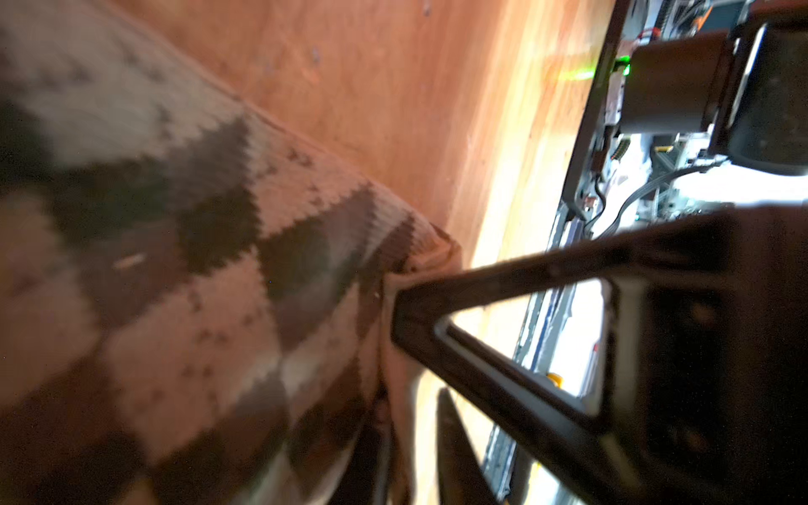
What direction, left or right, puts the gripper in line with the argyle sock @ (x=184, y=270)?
left
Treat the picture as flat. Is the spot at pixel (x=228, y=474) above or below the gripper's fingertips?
below
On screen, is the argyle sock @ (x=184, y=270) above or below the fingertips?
above
